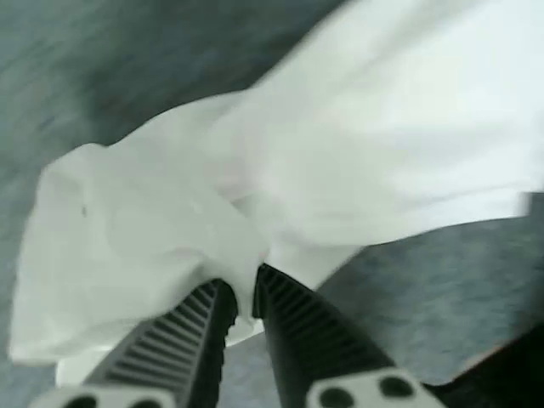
Distance of the point at (331, 272) from the lens (inches)?
Answer: 8.4 in
Is the point at (399, 392) further away from the camera than the point at (484, 325)? Yes or no?
Answer: no
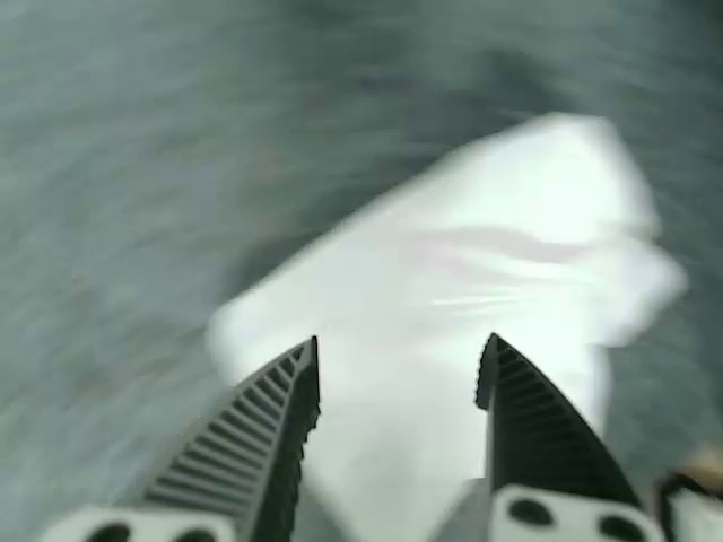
Distance of the point at (148, 385) from the lens (inches)?
Answer: 9.5 in
